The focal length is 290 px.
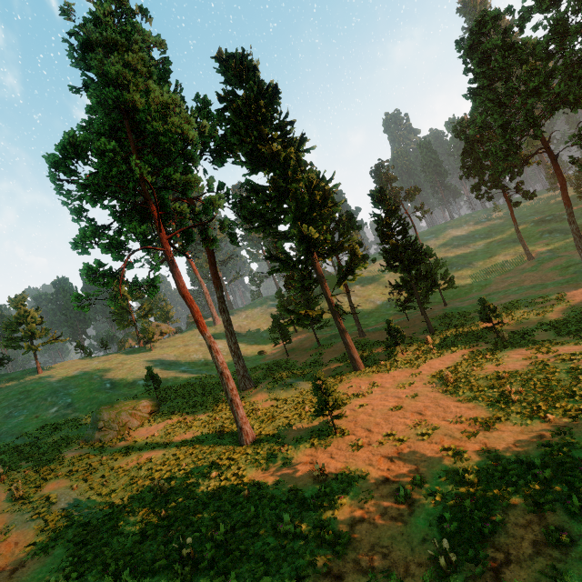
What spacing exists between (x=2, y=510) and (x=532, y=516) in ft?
73.2

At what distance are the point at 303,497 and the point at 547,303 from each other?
30.2 meters

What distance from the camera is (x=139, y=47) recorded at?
69.2ft

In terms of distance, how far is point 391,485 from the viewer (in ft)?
37.4

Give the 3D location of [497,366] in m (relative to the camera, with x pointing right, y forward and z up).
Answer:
(13.31, 18.72, -4.88)

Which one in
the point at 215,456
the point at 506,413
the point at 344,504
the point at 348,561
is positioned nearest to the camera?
the point at 348,561

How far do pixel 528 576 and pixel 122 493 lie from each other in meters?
17.1

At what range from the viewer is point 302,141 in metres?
26.0

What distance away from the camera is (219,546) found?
10.2 m

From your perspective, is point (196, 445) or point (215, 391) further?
point (215, 391)

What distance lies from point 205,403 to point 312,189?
2173 cm

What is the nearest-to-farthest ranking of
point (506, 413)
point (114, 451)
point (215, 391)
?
point (506, 413)
point (114, 451)
point (215, 391)

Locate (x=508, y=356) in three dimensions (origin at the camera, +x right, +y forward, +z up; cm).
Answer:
(1490, 1991, -451)

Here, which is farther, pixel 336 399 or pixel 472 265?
pixel 472 265

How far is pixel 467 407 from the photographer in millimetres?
15211

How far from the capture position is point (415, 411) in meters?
16.5

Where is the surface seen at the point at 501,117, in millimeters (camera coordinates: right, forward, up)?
(21895, 30266, 18018)

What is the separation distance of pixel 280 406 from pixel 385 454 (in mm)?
10617

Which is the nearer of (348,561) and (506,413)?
(348,561)

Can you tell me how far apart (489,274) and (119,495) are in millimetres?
54041

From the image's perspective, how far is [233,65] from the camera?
87.1 feet

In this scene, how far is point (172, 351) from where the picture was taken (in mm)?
50688

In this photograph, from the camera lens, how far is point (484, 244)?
202 feet
